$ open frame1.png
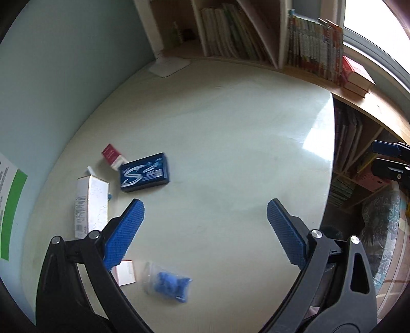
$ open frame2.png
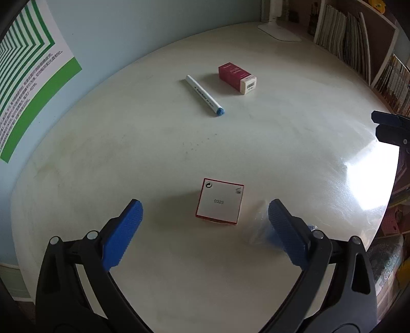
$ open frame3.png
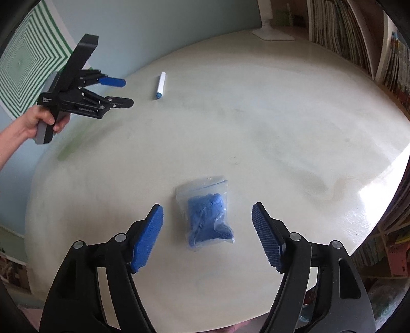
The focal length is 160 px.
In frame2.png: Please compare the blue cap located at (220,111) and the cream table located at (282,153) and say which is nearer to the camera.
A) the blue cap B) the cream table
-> B) the cream table
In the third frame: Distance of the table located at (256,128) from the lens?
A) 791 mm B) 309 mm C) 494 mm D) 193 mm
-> D) 193 mm
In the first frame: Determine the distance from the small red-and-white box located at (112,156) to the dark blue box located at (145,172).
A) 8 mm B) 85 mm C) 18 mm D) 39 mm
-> B) 85 mm
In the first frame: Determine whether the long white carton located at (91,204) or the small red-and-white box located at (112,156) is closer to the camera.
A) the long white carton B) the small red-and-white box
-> A) the long white carton
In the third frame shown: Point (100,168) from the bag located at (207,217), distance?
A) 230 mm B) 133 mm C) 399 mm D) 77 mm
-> A) 230 mm
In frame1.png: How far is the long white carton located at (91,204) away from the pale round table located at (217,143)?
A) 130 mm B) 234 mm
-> B) 234 mm
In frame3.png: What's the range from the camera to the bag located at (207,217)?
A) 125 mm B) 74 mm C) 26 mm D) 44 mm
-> A) 125 mm
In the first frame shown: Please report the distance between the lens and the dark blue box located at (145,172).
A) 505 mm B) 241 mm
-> B) 241 mm
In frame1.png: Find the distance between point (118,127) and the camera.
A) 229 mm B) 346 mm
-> B) 346 mm
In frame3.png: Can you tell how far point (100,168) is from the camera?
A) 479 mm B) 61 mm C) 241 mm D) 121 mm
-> C) 241 mm
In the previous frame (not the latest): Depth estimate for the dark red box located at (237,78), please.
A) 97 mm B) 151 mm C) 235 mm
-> C) 235 mm
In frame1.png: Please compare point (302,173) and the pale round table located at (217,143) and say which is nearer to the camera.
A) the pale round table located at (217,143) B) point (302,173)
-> B) point (302,173)
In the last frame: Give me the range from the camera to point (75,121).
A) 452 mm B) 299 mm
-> A) 452 mm
